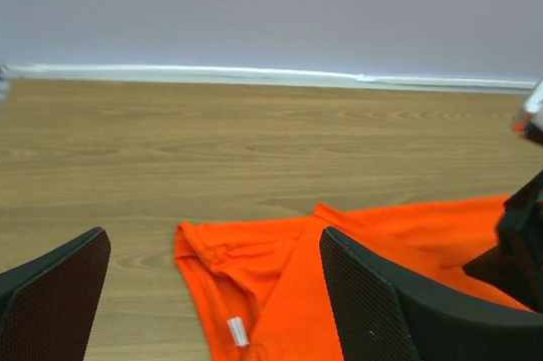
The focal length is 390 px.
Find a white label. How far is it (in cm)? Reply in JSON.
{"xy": [236, 324], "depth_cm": 38.6}
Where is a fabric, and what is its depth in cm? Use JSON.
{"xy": [251, 271], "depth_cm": 42.2}
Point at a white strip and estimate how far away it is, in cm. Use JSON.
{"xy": [162, 73], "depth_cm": 63.3}
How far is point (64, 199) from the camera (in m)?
0.473
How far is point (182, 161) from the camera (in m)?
0.523
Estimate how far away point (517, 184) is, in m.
0.548
